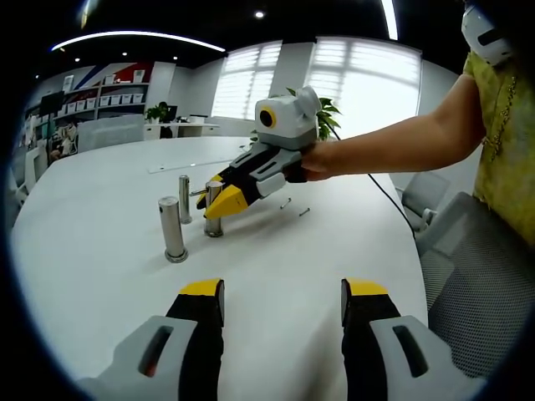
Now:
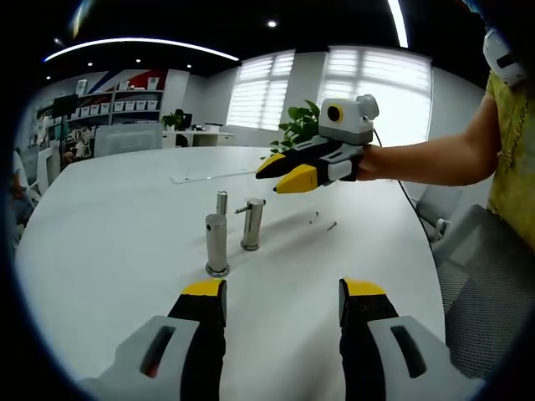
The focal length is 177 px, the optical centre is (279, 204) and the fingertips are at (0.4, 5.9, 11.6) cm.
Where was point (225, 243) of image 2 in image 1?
[179, 226]
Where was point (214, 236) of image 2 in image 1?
[168, 219]
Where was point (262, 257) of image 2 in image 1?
[227, 244]
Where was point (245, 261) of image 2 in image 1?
[208, 248]
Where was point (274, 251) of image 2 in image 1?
[241, 237]
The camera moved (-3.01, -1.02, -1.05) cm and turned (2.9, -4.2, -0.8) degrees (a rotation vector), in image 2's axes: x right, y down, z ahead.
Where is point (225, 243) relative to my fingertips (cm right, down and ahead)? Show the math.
In image 1: (179, 226)
Lens distortion: too large to triangulate
Depth by eye ≈ 16.3 cm
Right of the camera ≈ -5.3 cm
Down from the camera ≈ 3.8 cm
From the fingertips = (right, down, depth) − fingertips = (-5.3, 3.8, 16.3) − (0.4, 5.9, 11.6) = (-5.7, -2.1, 4.7) cm
Between the fingers? no
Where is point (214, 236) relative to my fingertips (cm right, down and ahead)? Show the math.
In image 1: (168, 219)
Lens distortion: too large to triangulate
Depth by eye ≈ 15.0 cm
Right of the camera ≈ -5.8 cm
Down from the camera ≈ 3.0 cm
From the fingertips = (right, down, depth) − fingertips = (-5.8, 3.0, 15.0) − (0.4, 5.9, 11.6) = (-6.2, -2.9, 3.4) cm
Between the fingers? no
